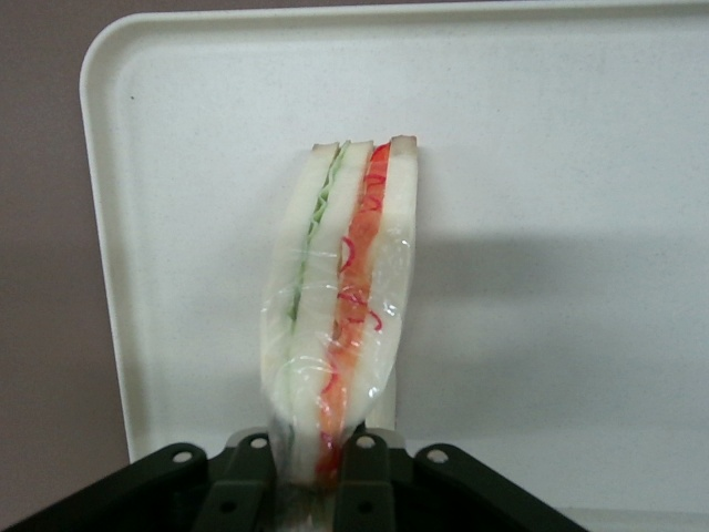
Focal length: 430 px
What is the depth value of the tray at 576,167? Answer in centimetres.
19.4cm

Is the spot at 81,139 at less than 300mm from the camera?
Yes

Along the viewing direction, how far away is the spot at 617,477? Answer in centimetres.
22.5cm

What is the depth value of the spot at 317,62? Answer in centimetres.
19.2cm

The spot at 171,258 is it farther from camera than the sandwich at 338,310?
Yes

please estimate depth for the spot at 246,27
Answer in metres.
0.191m

